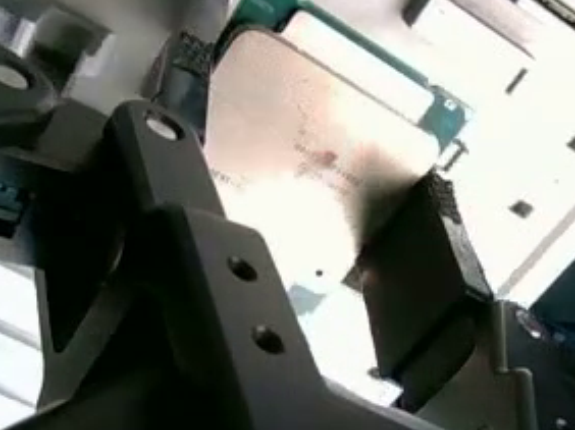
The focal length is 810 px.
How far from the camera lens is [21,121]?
103 mm

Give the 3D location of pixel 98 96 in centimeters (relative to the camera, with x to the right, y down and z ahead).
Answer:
(-8.3, -5.2, 36.1)

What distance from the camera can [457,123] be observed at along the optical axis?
154 millimetres

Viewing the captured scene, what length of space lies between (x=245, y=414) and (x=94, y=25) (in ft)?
0.98

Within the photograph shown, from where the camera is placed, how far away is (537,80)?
1.201 ft

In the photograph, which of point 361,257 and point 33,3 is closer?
point 361,257

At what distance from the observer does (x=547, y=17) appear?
33.0cm

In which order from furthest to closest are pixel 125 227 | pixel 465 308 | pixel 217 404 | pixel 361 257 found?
1. pixel 361 257
2. pixel 465 308
3. pixel 125 227
4. pixel 217 404

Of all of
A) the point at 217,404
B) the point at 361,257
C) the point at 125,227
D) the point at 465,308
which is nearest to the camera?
the point at 217,404

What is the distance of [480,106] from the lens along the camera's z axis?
367 millimetres

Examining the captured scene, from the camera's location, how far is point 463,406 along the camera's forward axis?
0.377 ft

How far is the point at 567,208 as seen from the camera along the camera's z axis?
1.325 feet

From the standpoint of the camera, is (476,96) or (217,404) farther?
(476,96)

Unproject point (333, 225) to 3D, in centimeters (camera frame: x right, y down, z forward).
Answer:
(0.9, 0.2, 15.9)

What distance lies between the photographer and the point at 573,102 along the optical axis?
38.0 centimetres

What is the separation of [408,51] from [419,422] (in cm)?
27.6

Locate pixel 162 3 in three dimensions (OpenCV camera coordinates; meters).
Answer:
(-0.052, -0.088, 0.345)

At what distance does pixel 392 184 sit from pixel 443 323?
0.03 metres

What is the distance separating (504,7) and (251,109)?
236 mm

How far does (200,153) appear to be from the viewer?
0.11m

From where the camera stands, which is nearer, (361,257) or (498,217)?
(361,257)
